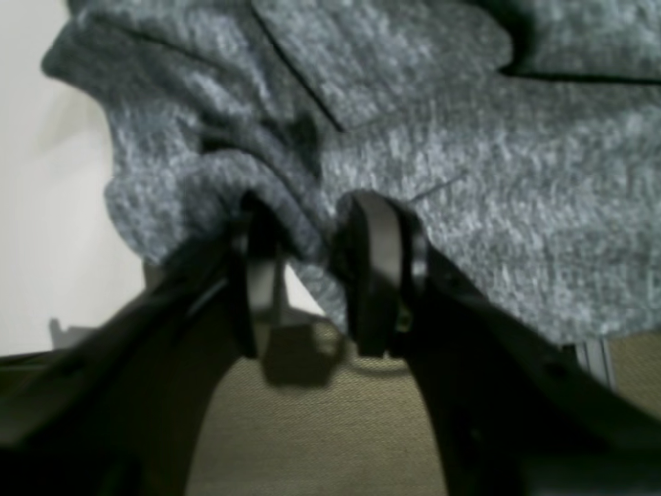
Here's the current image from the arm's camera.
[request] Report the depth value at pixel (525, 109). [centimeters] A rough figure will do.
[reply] Roughly 12 cm.
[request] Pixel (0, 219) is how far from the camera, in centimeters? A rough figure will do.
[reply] Depth: 13 cm.
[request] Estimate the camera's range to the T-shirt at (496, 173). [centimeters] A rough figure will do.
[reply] 12 cm from the camera.
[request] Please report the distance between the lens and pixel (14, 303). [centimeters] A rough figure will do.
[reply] Pixel (14, 303) sits about 13 cm away.
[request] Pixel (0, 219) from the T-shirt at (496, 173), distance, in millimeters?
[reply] The distance is about 169 mm.
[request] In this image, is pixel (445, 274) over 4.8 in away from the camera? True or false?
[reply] false
